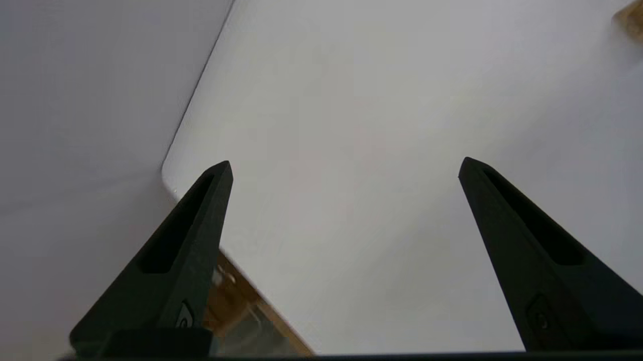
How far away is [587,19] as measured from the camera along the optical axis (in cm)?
28.0

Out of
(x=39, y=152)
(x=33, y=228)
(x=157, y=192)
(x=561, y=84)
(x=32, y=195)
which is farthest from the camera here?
(x=157, y=192)

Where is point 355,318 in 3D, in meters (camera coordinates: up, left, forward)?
(-0.200, -0.043, 0.483)

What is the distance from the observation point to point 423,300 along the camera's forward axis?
42.2cm

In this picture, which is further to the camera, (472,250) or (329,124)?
(329,124)

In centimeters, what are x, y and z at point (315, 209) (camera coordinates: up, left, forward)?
(-3.6, 1.6, 46.7)

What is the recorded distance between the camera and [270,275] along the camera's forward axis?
544 millimetres

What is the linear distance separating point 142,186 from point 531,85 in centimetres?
62.3

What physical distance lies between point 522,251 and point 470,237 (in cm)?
30.8

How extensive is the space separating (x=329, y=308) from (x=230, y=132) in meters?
0.315

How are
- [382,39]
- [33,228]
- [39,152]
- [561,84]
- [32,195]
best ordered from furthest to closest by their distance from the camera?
[33,228] → [32,195] → [39,152] → [382,39] → [561,84]

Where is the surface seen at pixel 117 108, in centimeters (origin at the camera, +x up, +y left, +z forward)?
(10.1, 27.6, 42.6)

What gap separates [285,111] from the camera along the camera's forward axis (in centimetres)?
44.8

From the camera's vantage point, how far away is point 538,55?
0.302 metres

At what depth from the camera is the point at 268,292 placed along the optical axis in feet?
1.827

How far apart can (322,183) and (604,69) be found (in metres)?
0.318

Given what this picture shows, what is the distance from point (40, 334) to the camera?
76.4 cm

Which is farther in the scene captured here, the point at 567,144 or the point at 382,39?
the point at 382,39

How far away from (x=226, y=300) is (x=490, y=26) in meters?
1.212

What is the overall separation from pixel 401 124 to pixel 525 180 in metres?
0.144

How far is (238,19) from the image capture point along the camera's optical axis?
1.463ft

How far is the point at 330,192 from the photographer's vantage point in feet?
1.467

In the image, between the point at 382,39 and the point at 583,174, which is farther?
the point at 382,39
